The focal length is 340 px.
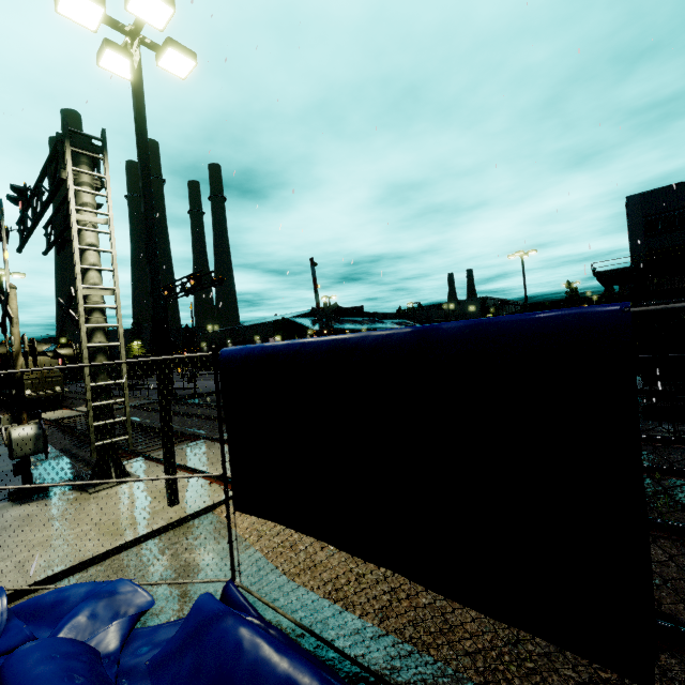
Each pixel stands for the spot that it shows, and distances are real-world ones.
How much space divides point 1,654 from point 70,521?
3.39 meters

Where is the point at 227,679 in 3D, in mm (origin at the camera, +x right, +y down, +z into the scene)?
(-1001, 2929, 2980)

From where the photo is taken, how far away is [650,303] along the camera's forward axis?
444 inches

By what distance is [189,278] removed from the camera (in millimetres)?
22578

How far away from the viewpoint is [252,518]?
6.36 metres

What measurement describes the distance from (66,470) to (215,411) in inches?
340

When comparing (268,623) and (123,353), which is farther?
(123,353)

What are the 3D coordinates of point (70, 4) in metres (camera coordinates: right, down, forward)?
(-5.04, -6.25, 6.34)

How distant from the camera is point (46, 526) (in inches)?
260

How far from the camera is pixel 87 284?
8562 millimetres

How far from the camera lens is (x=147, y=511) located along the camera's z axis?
6.88 m

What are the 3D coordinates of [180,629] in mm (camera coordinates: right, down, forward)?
(-1747, 3096, 3689)

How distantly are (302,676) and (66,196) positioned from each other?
47.0 feet

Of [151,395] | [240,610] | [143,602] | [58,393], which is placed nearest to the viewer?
[240,610]

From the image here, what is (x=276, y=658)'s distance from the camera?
9.83 feet

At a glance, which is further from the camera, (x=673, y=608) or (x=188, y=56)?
(x=188, y=56)

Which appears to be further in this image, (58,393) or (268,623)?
(58,393)

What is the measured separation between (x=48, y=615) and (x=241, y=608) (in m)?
2.51

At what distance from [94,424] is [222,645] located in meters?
6.97

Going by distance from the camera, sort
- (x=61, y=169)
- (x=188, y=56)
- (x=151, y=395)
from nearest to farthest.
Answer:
(x=188, y=56) < (x=61, y=169) < (x=151, y=395)

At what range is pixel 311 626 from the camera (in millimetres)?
3846

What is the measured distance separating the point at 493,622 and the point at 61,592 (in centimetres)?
530

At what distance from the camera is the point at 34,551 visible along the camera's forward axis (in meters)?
5.70
